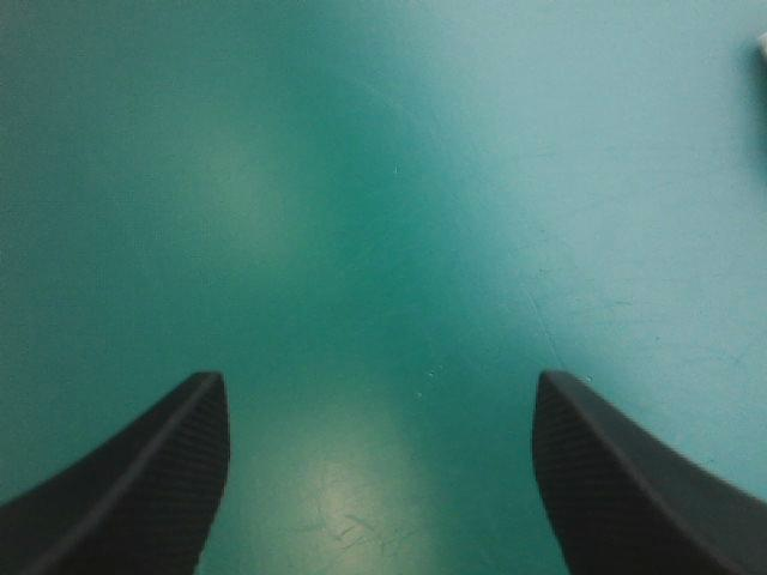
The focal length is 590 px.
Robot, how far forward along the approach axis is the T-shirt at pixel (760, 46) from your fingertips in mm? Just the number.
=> 239
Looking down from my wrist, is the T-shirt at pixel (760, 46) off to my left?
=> no
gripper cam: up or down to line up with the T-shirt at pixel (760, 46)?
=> up
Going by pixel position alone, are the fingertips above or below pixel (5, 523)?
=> above
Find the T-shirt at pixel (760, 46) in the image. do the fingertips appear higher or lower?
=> lower
